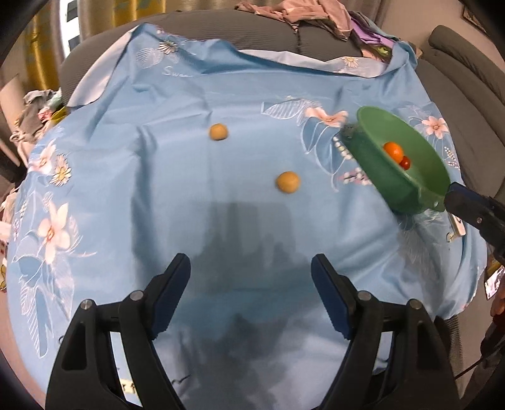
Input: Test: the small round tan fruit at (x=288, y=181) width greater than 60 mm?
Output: No
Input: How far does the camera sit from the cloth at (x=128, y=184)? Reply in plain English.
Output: The z-distance from the camera to the cloth at (x=128, y=184) is 0.177 m.
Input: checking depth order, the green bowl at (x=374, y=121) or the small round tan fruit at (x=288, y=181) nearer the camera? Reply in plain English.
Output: When the green bowl at (x=374, y=121) and the small round tan fruit at (x=288, y=181) are compared by distance to the camera, the closer is the small round tan fruit.
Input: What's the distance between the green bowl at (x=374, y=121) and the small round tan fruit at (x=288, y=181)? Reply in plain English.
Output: The small round tan fruit at (x=288, y=181) lies at a distance from the green bowl at (x=374, y=121) of about 0.229 m.
